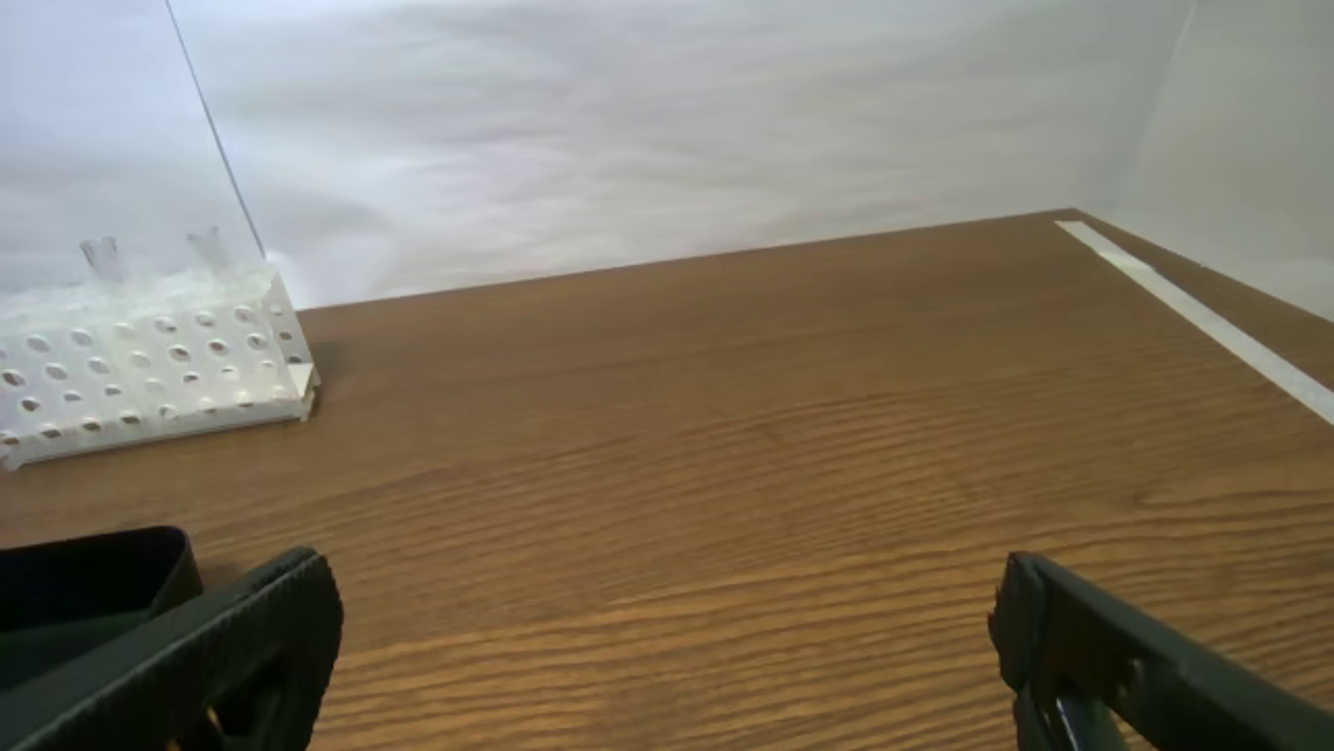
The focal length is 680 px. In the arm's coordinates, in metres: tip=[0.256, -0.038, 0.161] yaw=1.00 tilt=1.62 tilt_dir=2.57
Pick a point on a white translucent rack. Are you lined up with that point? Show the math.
White translucent rack: pixel (146, 357)
Spot straight below the gripper: below the picture
Gap right in the picture ≈ -0.340 m
Gap up in the picture ≈ 0.269 m
Picture right, in the arm's axes = (cos(yaw), sin(yaw)) = (cos(1.00), sin(1.00)) = (0.540, 0.841)
Picture up, in the arm's axes = (-sin(yaw), cos(yaw)) = (-0.841, 0.540)
Move = gap right × picture right + gap up × picture up = -0.340 × (0.540, 0.841) + 0.269 × (-0.841, 0.540) = (-0.410, -0.141) m
New position = tip + move = (0.256, -0.038) + (-0.410, -0.141) = (-0.154, -0.179) m
Length of the move = √((-0.410)² + (-0.141)²) = 0.434 m
Lined up (within 0.02 m)? 0.434 ≥ 0.02, so no
